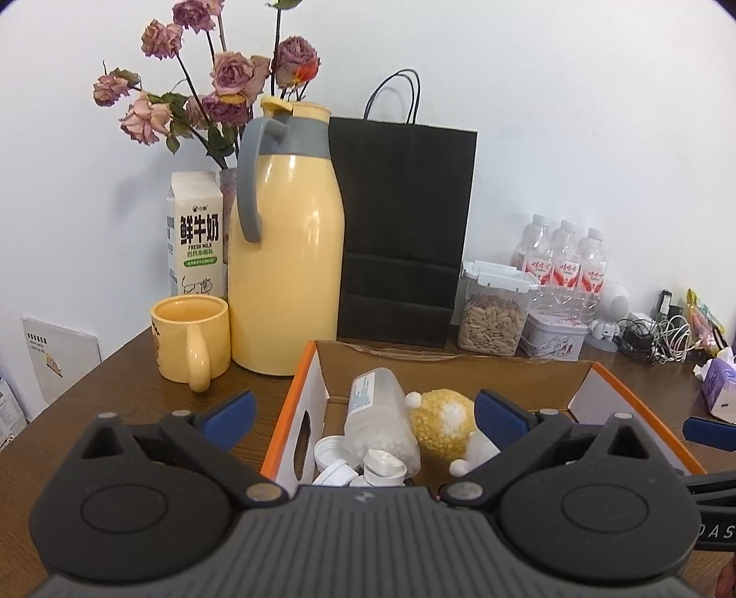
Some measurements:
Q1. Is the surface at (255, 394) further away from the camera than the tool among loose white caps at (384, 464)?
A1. Yes.

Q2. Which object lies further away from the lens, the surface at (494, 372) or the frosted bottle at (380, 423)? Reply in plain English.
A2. The surface at (494, 372), I'd say.

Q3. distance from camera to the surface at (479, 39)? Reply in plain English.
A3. Close to 0.46 meters.

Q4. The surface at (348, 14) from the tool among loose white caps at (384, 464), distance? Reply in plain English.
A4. approx 0.69 meters

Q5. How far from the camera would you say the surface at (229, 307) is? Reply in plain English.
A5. It's 0.39 meters away.

